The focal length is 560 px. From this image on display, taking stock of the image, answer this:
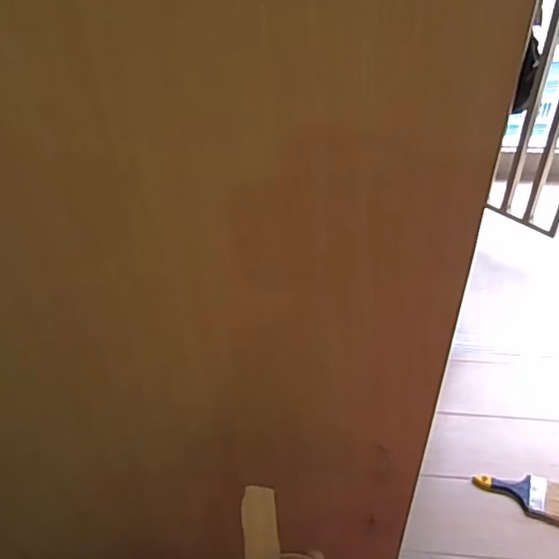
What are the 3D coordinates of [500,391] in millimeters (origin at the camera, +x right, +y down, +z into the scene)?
(659, 333, 1642)

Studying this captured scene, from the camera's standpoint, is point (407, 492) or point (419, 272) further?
point (407, 492)

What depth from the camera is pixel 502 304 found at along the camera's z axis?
6.236 feet

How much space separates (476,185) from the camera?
0.23 m

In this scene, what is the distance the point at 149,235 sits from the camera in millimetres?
725

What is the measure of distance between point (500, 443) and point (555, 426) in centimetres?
14.6

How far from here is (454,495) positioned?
137.0 centimetres

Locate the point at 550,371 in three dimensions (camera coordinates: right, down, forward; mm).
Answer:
(807, 274, 1635)

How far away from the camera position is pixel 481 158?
22.5 centimetres

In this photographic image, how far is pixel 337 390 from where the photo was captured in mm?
352

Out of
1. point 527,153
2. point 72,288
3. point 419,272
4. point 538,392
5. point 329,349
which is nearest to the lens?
point 419,272

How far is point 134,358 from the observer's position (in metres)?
0.73

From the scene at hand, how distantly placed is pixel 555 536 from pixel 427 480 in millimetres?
310

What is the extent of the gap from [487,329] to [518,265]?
24.5 centimetres

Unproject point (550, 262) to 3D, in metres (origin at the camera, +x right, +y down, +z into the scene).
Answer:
(0.922, -0.056, 1.868)

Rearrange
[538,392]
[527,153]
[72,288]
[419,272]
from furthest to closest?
[527,153] → [538,392] → [72,288] → [419,272]

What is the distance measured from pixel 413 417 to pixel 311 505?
0.550 feet

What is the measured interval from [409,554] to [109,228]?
3.487ft

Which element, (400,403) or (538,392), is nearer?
(400,403)

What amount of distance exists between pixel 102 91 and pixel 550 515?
1331mm

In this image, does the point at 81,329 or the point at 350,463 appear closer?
the point at 350,463

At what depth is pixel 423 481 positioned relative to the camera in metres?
1.39

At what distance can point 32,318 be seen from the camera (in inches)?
25.27
